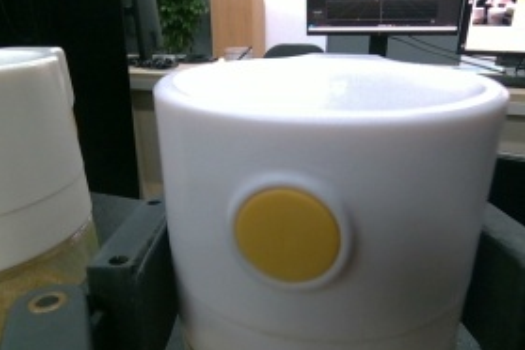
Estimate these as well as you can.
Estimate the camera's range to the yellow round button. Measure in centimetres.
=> 6
